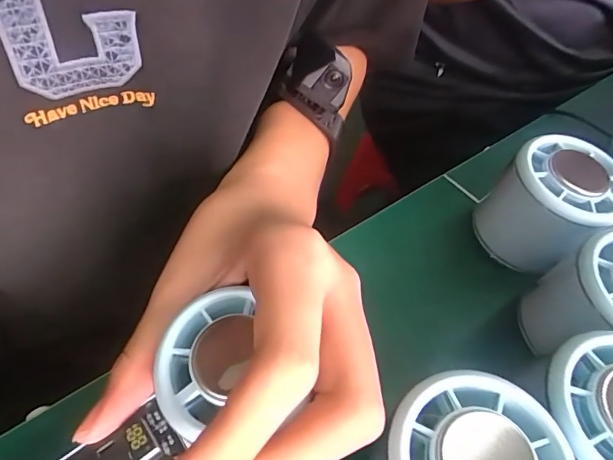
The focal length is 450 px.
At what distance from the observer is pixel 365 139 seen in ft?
1.880

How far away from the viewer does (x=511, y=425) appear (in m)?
0.149

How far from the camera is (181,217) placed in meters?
0.262

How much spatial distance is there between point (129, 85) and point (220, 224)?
95mm

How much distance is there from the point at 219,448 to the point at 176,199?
0.169m

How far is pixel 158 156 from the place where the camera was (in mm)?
250

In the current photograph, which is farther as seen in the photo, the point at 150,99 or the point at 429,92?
the point at 429,92

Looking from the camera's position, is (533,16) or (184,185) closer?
(184,185)

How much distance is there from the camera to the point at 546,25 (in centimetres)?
54.3

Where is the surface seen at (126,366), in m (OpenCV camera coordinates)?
(-0.066, 0.050, 0.161)

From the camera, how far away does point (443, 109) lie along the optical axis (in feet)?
1.877

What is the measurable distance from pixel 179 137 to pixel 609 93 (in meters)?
0.379

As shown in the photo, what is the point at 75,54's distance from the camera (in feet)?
0.670

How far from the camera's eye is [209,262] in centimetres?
18.5

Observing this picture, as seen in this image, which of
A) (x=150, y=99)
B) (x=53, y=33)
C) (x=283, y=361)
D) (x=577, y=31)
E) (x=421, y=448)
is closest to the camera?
(x=283, y=361)

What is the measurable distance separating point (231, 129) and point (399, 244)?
0.655 feet

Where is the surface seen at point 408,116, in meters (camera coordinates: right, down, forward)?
(0.138, -0.156, 0.618)

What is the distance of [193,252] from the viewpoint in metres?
0.193

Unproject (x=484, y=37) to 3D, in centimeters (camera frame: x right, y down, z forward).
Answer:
(20.8, -22.6, 53.3)

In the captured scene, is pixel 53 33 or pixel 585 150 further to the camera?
pixel 585 150

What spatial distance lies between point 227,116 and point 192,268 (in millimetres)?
97

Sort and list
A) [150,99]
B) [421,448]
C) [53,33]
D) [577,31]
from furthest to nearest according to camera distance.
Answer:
[577,31], [150,99], [53,33], [421,448]

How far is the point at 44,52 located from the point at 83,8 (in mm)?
27
